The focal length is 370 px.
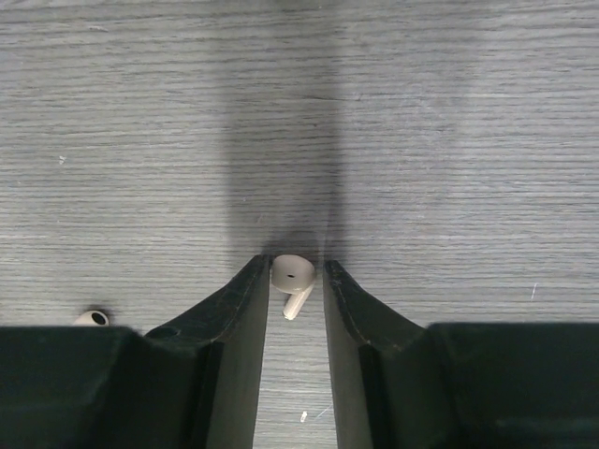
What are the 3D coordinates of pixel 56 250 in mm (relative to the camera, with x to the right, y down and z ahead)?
(-103, 11, 154)

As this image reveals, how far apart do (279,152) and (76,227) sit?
0.296 ft

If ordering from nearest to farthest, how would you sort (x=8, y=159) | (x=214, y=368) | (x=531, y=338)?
(x=531, y=338), (x=214, y=368), (x=8, y=159)

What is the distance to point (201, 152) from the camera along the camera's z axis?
0.133m

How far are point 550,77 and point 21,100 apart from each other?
0.180 metres

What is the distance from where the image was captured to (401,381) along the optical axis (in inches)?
1.70

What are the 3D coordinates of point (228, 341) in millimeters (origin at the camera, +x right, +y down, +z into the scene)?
(-14, 22, 69)

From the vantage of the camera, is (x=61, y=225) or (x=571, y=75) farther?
(x=61, y=225)

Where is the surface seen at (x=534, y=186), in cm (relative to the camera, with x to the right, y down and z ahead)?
(8.5, -1.4, 13.2)

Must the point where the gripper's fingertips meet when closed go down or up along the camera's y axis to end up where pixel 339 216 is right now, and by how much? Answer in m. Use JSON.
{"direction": "up", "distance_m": 0.021}

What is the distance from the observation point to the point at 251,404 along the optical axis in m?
0.098

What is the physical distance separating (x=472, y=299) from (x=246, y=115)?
118 mm

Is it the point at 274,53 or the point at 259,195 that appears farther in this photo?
the point at 259,195

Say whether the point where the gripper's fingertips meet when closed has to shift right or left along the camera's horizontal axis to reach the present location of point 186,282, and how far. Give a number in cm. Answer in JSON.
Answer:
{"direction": "left", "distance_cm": 4.6}

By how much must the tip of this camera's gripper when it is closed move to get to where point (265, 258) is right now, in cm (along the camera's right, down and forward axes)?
(-1.1, -0.4, -0.4)

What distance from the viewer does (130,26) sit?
11.7 cm

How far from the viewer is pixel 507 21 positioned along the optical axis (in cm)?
11.2

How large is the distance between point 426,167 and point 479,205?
0.026 metres

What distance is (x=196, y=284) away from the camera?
0.157 m

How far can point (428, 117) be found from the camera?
0.408 ft

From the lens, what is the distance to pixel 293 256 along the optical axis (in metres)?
0.147

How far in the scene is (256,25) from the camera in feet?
0.378

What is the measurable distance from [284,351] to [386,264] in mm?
64

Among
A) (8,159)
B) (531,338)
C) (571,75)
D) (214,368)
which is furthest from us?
(8,159)

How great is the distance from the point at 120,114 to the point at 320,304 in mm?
108

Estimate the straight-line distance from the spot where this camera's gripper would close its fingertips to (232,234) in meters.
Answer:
0.028

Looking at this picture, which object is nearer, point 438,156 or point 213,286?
point 438,156
